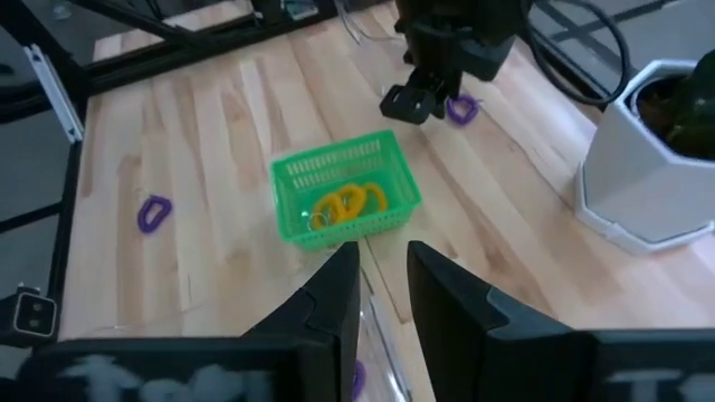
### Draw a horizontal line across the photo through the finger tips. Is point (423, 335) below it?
Yep

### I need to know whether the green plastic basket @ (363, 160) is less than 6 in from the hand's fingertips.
Nope

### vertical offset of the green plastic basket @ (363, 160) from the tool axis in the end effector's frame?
2.4 in down

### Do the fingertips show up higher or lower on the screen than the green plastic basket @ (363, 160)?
Lower

